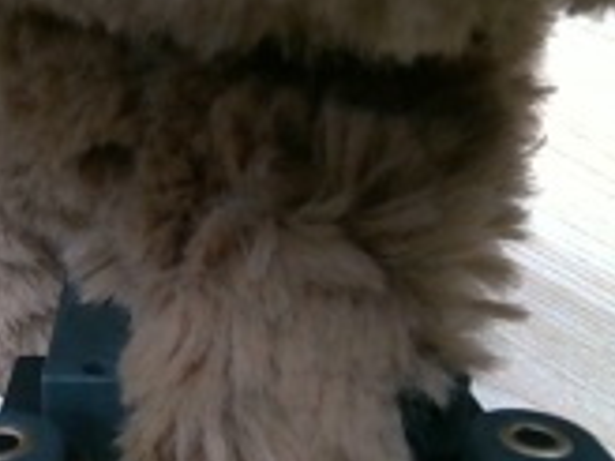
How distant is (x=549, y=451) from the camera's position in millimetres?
75

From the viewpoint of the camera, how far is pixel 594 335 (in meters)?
0.22

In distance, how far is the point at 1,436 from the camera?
0.07 meters

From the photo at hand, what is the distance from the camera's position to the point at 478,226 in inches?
3.09

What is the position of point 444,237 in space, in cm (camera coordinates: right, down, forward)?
(1.2, 0.1, 7.8)

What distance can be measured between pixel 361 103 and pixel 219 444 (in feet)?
0.11

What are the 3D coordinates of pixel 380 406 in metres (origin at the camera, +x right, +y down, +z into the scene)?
(0.006, 0.016, 0.074)

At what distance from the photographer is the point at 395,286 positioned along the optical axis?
0.08m

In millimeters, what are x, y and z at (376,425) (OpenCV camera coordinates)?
(6, 17, 73)

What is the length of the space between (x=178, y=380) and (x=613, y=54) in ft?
0.95

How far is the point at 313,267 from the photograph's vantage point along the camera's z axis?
0.07 meters

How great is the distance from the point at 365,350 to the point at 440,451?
0.01m

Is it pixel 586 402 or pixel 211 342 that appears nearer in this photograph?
pixel 211 342

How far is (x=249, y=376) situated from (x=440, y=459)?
2.0 cm

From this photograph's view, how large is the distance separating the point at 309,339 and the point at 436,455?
1.7 cm

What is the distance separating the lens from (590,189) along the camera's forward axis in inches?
10.47

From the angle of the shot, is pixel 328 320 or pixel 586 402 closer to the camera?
pixel 328 320

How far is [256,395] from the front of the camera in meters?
0.07

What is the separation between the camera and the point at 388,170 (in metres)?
0.08
